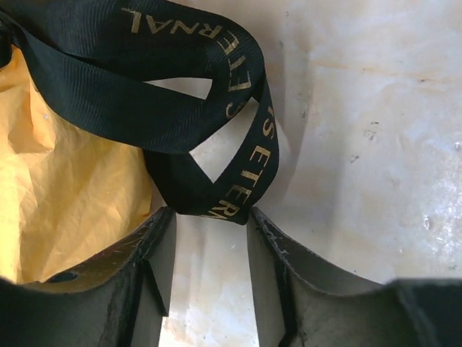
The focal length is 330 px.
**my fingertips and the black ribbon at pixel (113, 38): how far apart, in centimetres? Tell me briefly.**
The distance from the fingertips to the black ribbon at pixel (113, 38) is 8.2 centimetres.

